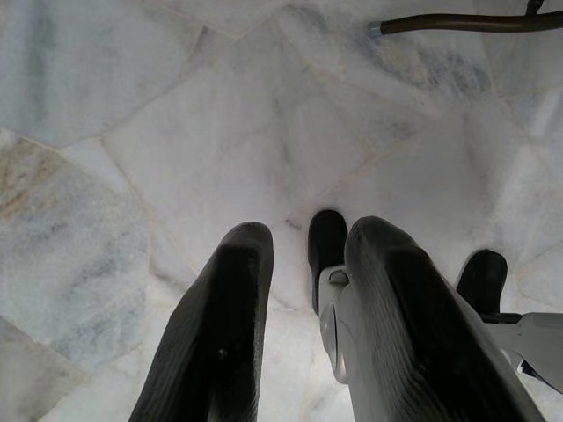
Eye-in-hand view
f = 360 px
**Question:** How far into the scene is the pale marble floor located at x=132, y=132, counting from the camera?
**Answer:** 0.668 metres

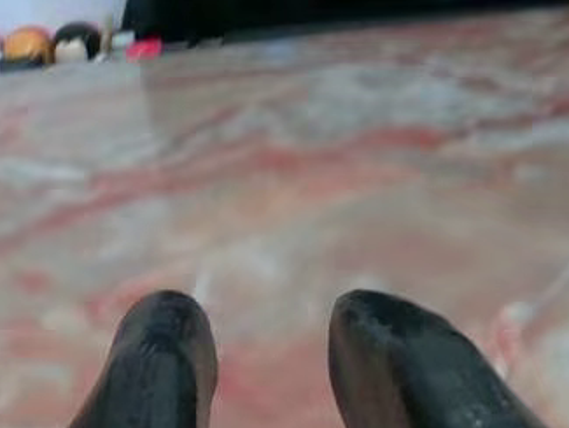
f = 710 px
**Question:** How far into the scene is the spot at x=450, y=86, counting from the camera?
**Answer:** 0.587 metres

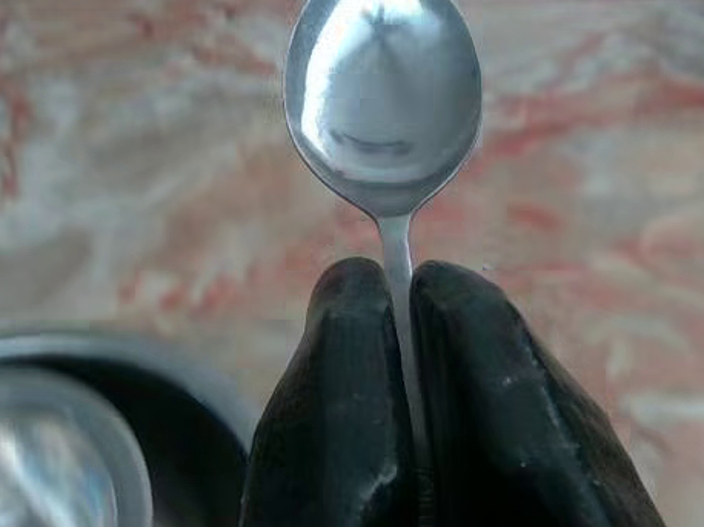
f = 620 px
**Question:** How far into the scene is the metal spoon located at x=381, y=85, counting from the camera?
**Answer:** 0.124 metres

